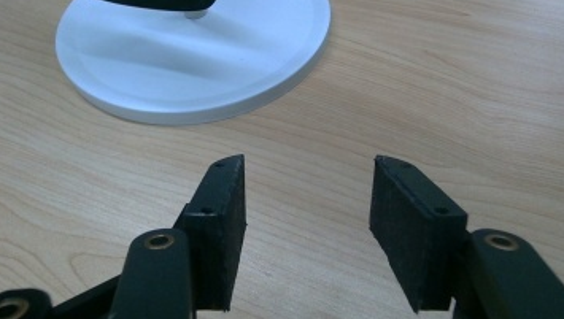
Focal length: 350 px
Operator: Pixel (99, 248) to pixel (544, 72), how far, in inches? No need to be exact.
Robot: 12 inches
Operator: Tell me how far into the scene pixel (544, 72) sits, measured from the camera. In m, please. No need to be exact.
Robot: 0.24 metres
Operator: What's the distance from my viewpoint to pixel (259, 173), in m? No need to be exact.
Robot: 0.20 metres
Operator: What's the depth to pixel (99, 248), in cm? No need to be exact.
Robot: 18 centimetres
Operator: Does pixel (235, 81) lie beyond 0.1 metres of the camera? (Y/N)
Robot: Y
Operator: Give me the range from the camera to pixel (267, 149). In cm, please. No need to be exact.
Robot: 21 centimetres
